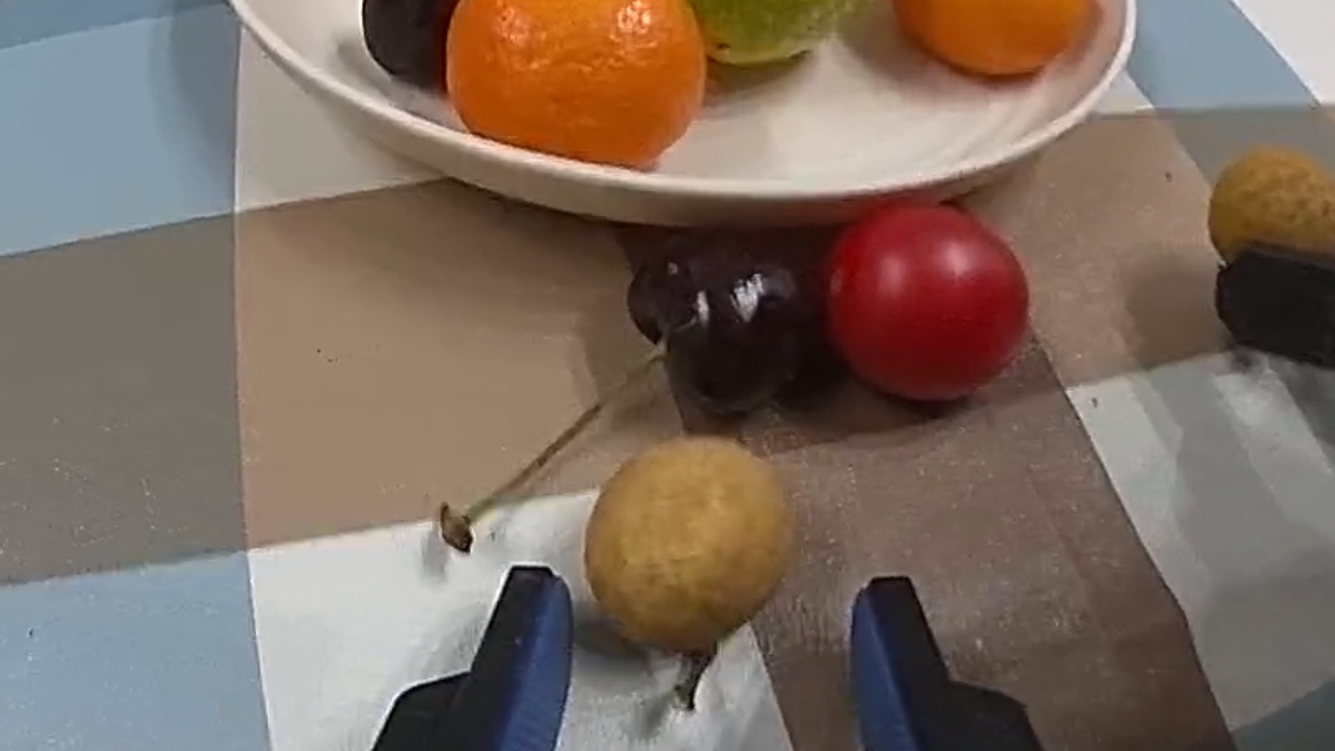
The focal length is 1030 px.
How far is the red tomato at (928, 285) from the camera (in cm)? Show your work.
True size ≈ 2.9 cm
Opposite edges: (928, 206), (928, 401)
Size in pixels = 401 − 206 = 195 px
Depth = focal length × true size / size in pixels = 1030 × 2.9 / 195 = 15.3 cm
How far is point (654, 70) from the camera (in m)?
0.158
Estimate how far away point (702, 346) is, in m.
0.143
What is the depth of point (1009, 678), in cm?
13.7
